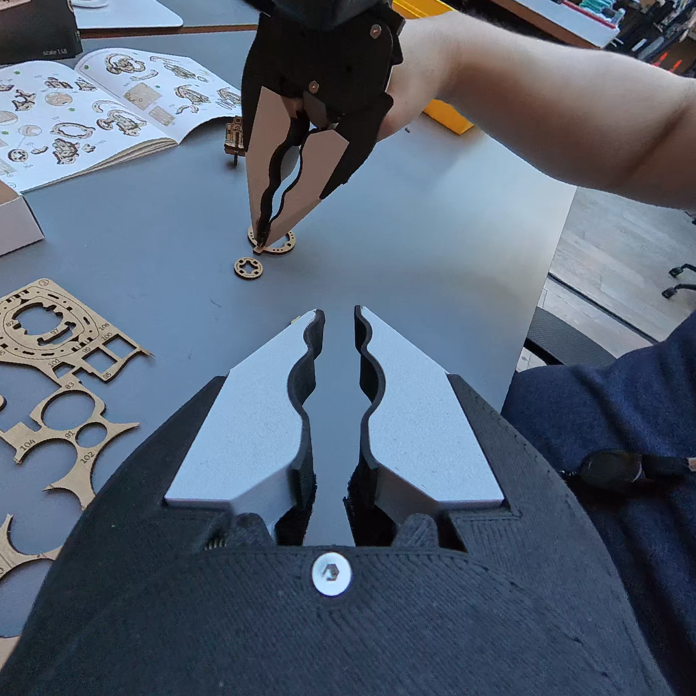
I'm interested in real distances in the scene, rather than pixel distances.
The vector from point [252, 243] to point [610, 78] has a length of thirty centimetres.
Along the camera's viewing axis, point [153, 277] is twenty-three centimetres out.
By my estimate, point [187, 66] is thirty-nine centimetres from the camera.
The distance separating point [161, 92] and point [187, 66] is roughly eleven centimetres.
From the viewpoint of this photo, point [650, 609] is seventeen centimetres away.
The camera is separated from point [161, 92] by thirty-three centimetres.
